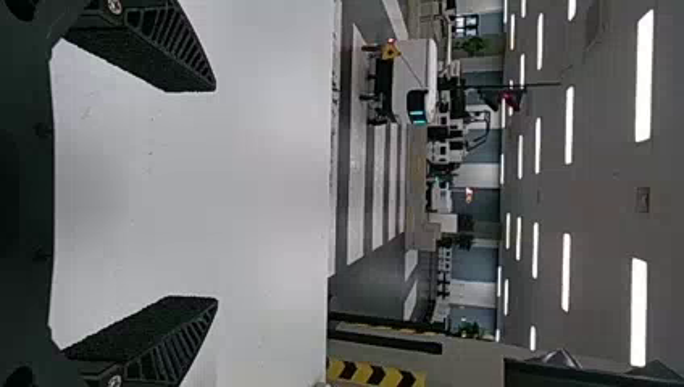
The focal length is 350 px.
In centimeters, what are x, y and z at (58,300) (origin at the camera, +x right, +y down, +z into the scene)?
(-17.4, 6.6, 20.9)

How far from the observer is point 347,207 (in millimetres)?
3210

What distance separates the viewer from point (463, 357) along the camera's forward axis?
2464mm

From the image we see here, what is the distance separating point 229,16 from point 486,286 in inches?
464.69

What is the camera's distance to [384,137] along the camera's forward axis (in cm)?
460.8

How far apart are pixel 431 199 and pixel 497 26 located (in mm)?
6439

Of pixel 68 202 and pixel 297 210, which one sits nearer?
pixel 68 202

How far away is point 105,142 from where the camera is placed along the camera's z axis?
0.773ft

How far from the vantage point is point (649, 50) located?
3321 mm

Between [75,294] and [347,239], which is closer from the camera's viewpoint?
[75,294]

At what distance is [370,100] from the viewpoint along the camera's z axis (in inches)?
150.99

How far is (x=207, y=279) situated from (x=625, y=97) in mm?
4873

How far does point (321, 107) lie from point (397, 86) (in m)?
3.066

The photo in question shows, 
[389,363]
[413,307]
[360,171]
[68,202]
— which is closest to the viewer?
[68,202]

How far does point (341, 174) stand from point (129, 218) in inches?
108.05

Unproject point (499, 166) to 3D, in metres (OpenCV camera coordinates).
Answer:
(4.523, -0.748, 10.414)

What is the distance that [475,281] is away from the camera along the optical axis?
10.929 meters

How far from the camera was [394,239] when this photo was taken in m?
5.490

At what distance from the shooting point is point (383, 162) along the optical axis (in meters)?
4.571

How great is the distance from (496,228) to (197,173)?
448.10 inches

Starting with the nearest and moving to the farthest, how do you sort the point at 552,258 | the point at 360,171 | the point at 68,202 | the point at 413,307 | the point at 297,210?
the point at 68,202 → the point at 297,210 → the point at 360,171 → the point at 552,258 → the point at 413,307

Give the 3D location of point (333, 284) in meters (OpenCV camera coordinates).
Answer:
(-0.118, 0.763, 2.882)
